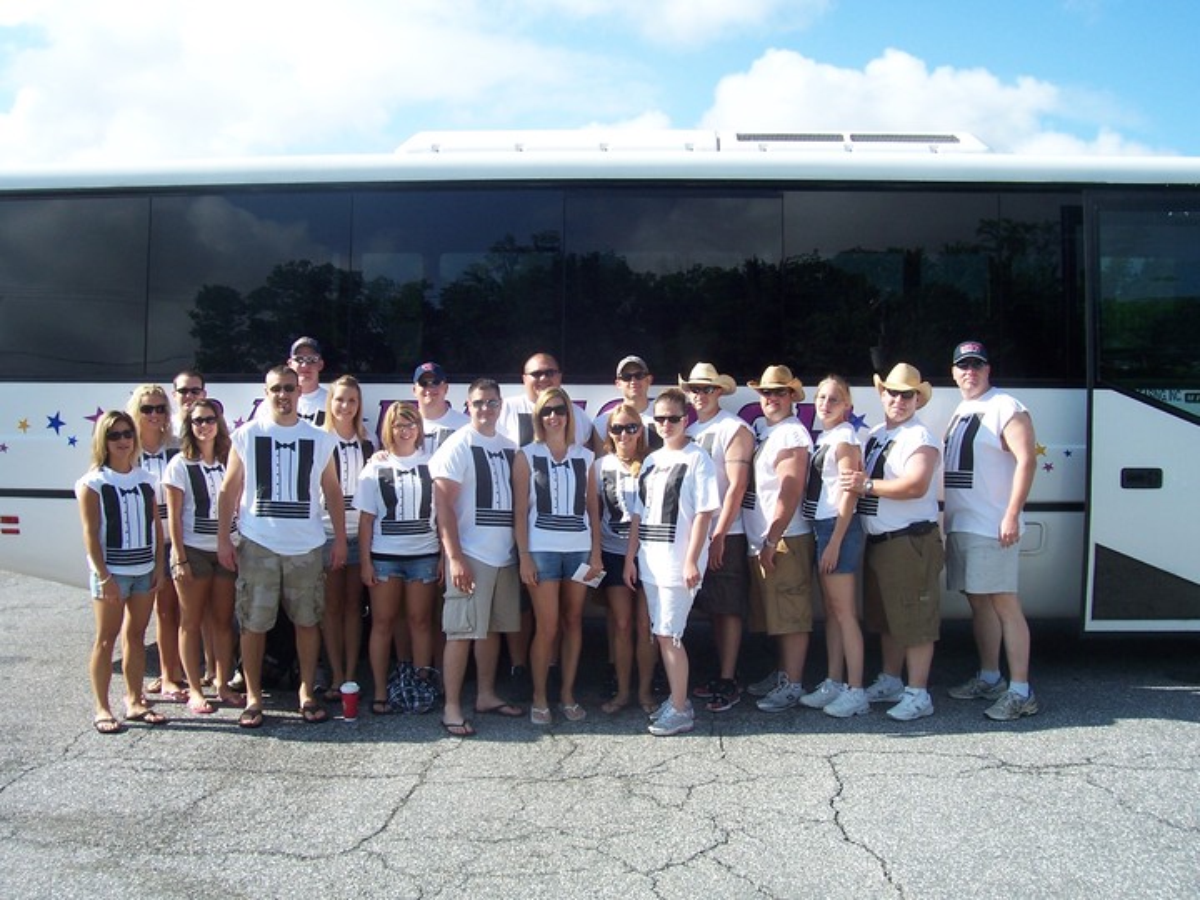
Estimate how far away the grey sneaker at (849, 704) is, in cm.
617.3
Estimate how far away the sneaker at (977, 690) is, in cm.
647.0
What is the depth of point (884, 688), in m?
6.39
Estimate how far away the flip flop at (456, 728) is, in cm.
583.0
